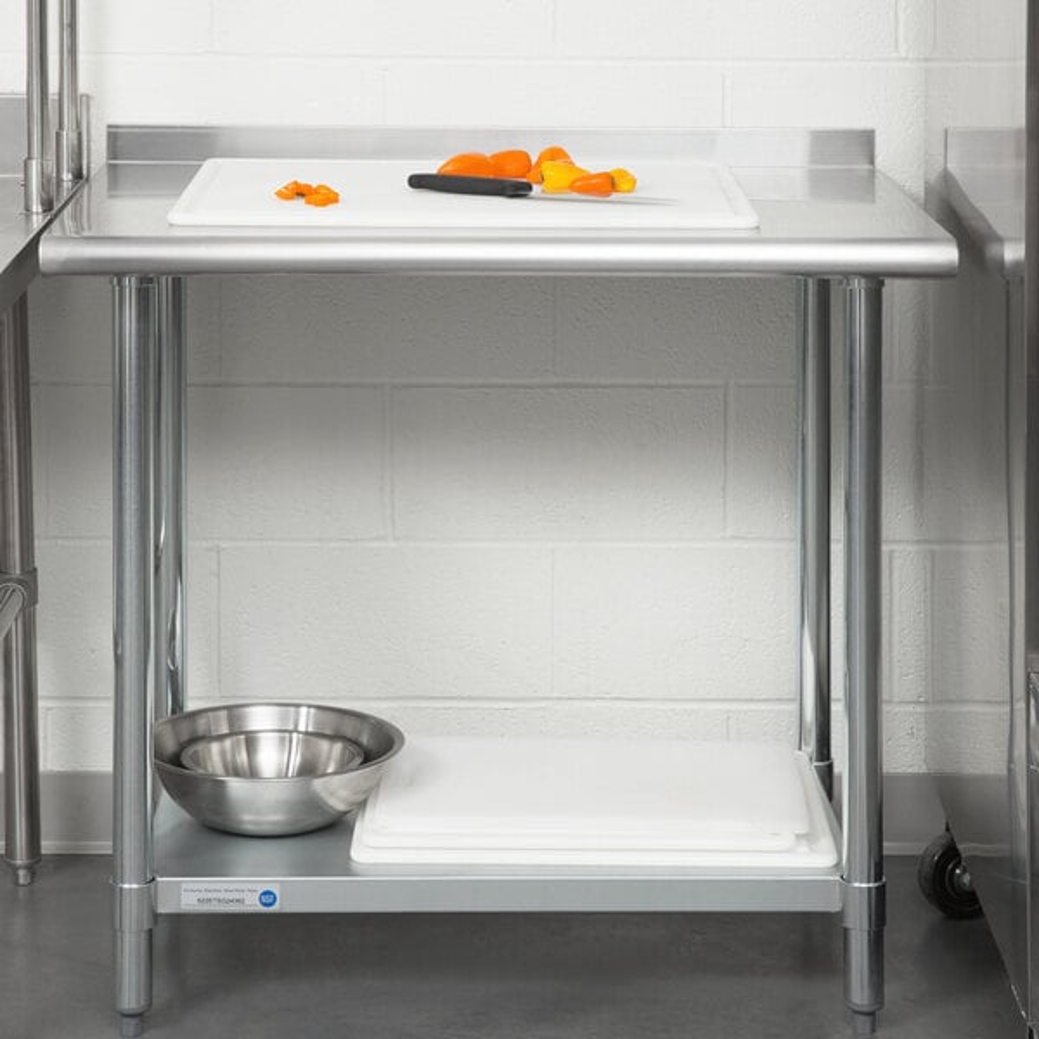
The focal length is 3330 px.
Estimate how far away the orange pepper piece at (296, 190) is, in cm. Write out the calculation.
Opposite edges: (274, 192), (312, 185)
Actual span ≈ 4.2 cm
Span in pixels = √((312 − 274)² + (192 − 185)²) = 39 px
Depth = focal length × actual span / span in pixels = 3330 × 4.2 / 39 = 358.6 cm
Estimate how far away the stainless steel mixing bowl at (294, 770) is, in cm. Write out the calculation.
Opposite edges: (153, 748), (403, 748)
Actual span ≈ 28.3 cm
Span in pixels = 403 − 153 = 250 px
Depth = focal length × actual span / span in pixels = 3330 × 28.3 / 250 = 377.0 cm
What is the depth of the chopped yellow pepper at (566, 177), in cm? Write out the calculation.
Opposite edges: (540, 172), (588, 172)
Actual span ≈ 5.3 cm
Span in pixels = 588 − 540 = 48 px
Depth = focal length × actual span / span in pixels = 3330 × 5.3 / 48 = 367.7 cm
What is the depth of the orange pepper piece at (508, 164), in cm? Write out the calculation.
Opposite edges: (491, 164), (532, 164)
Actual span ≈ 4.6 cm
Span in pixels = 532 − 491 = 41 px
Depth = focal length × actual span / span in pixels = 3330 × 4.6 / 41 = 373.6 cm
